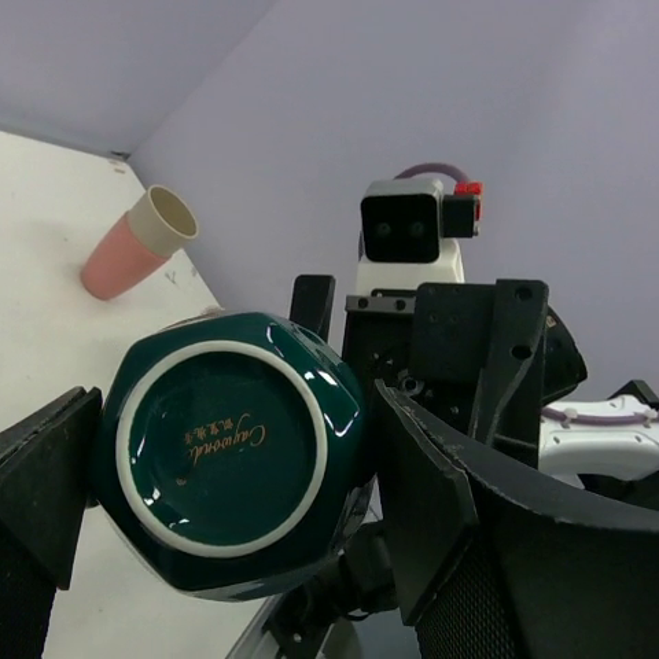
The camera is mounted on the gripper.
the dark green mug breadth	6 cm.
